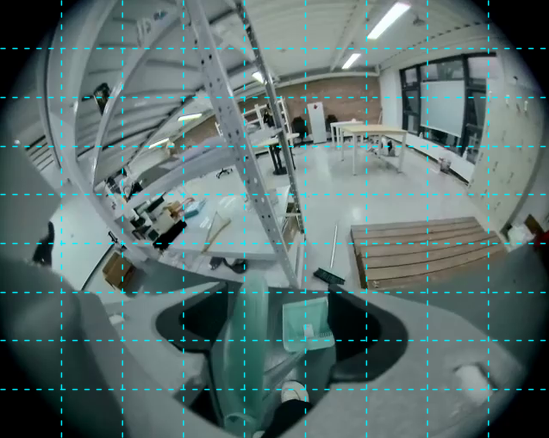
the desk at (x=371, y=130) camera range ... 1.5 metres.
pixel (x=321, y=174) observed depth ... 2.4 metres.
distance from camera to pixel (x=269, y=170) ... 3.3 metres.
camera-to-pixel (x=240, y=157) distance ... 0.3 metres.
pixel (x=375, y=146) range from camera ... 2.8 metres.
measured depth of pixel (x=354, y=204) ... 1.5 metres.
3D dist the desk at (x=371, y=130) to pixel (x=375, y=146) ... 2.0 metres.
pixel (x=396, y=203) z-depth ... 1.3 metres.
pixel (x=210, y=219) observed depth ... 0.9 metres.
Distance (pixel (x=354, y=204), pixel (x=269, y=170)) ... 2.4 metres.
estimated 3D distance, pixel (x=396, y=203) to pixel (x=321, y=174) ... 1.4 metres.
